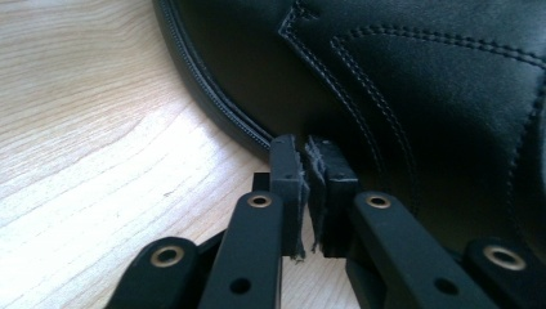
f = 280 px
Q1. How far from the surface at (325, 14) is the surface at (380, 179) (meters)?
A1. 0.054m.

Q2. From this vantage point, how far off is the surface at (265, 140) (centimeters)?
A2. 12.3cm.

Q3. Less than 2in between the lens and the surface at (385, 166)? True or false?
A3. False.

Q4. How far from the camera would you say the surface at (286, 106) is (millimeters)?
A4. 105mm.

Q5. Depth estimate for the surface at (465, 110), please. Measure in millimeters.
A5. 71mm.

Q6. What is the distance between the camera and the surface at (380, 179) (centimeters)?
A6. 8.3cm.

